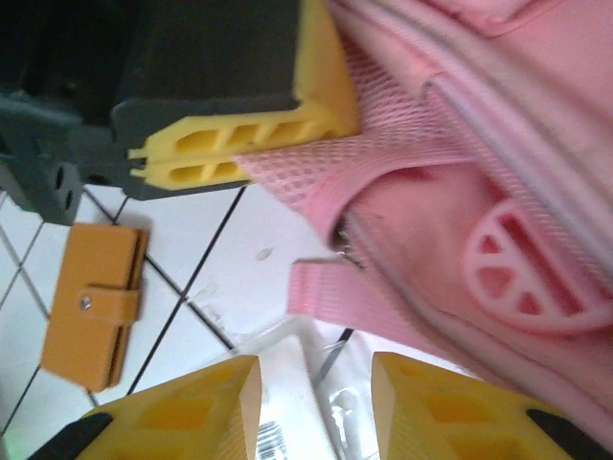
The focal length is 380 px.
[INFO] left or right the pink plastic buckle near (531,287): right
